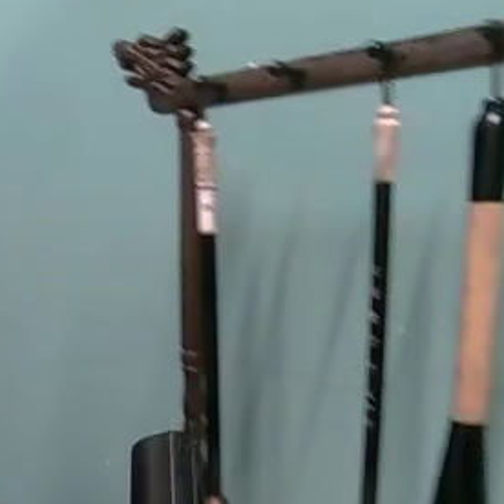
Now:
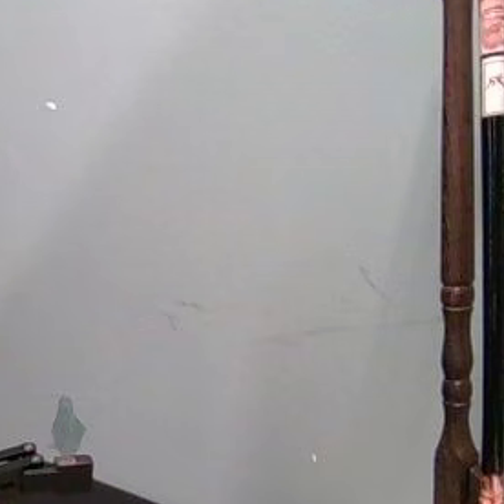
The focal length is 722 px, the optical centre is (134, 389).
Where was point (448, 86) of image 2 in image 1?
[182, 198]
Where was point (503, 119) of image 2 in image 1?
[212, 237]
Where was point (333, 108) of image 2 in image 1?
[119, 172]
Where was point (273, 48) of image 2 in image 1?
[70, 111]
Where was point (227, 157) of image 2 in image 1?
[33, 200]
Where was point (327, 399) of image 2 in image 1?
[117, 416]
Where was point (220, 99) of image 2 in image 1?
[26, 148]
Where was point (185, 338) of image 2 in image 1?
out of view
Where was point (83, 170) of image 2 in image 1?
out of view
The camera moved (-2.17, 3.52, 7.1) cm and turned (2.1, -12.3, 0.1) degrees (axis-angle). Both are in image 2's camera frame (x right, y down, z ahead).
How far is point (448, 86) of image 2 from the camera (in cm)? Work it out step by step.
In image 1: (182, 198)
Lens distortion: small
With the camera's turn undone = (182, 198) rotated by (-2.1, 12.3, -0.1) degrees = (341, 219)
Shift in y = 219 − 86 = 133 px
Pixels from centre = 219 − 389 = -170 px
Depth = (focal length × move down − pixels from centre × move ahead) ÷ shift = (722 × 3.52 − (-170) × 7.1) ÷ 133 = (2541.44 − (-1207)) ÷ 133 = 3748.44 ÷ 133 = 28.2 cm
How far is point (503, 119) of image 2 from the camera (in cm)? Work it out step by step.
In image 1: (212, 237)
Lens distortion: small
With the camera's turn undone = (212, 237) rotated by (-2.1, 12.3, -0.1) degrees = (374, 258)
Shift in y = 258 − 119 = 139 px
Pixels from centre = 258 − 389 = -131 px
Depth = (focal length × move down − pixels from centre × move ahead) ÷ shift = (722 × 3.52 − (-131) × 7.1) ÷ 139 = (2541.44 − (-930.1)) ÷ 139 = 3471.54 ÷ 139 = 25.0 cm
